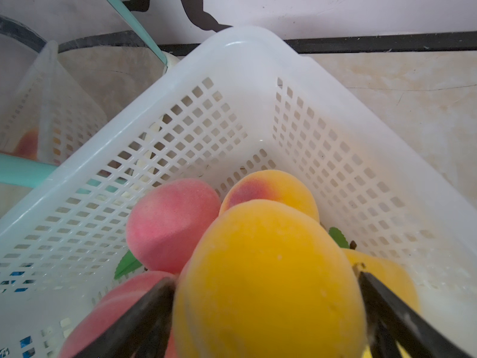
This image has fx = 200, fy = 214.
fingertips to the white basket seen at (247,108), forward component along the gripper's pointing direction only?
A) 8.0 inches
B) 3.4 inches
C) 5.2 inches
C
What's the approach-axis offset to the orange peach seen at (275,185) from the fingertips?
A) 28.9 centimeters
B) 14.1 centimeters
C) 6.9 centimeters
C
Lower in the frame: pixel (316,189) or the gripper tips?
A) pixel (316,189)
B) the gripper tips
B
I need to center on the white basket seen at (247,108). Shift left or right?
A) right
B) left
B
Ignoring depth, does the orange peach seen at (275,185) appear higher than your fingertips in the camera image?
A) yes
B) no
A
